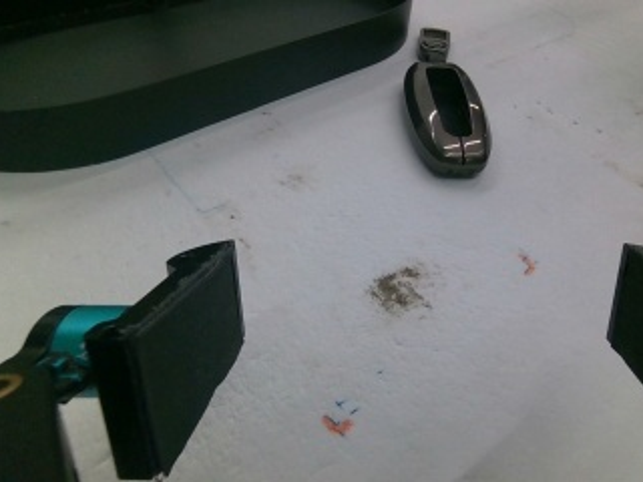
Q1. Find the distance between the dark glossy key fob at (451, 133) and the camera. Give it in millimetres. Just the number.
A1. 213

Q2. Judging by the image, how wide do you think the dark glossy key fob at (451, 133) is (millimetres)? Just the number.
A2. 39

